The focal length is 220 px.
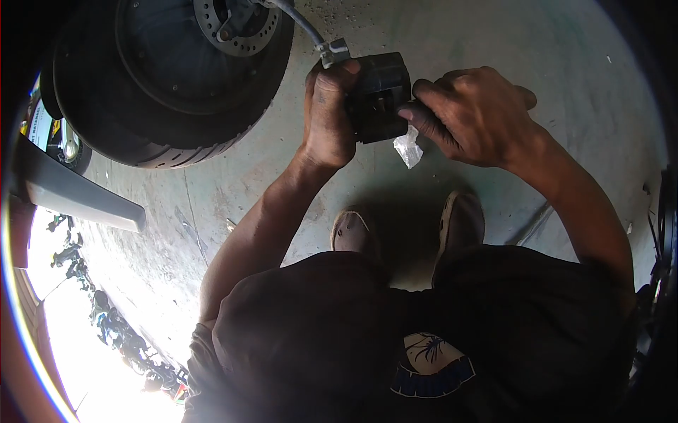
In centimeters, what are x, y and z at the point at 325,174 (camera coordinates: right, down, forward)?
(-1.5, -4.1, 20.3)

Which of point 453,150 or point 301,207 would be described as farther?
point 301,207

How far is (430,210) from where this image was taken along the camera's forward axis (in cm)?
44.3

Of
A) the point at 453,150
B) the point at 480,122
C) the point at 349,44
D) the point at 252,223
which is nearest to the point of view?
the point at 480,122

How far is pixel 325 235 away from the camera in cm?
53.2

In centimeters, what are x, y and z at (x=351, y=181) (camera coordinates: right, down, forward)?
(2.1, -8.0, 46.6)

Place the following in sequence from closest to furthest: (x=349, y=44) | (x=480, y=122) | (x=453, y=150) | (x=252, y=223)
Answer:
(x=480, y=122)
(x=453, y=150)
(x=252, y=223)
(x=349, y=44)

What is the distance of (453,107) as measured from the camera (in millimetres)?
125

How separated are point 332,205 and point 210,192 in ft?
1.214

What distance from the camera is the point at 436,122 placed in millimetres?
153

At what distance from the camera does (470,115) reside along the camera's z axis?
0.405 ft

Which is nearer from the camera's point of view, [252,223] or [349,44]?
[252,223]

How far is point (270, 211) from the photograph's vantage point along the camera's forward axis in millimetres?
197

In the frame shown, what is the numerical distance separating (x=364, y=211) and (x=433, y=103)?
32.3 cm

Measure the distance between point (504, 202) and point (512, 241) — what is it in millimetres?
102

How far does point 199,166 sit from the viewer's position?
0.527 m

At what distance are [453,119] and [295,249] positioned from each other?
0.496m

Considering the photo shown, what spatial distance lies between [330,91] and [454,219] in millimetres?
369

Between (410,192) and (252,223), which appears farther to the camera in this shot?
(410,192)

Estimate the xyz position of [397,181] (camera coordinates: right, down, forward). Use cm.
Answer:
(11.5, -7.7, 44.3)

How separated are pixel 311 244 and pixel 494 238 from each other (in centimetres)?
45.1

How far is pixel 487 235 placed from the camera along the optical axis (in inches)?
16.78

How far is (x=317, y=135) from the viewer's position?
15.8 cm
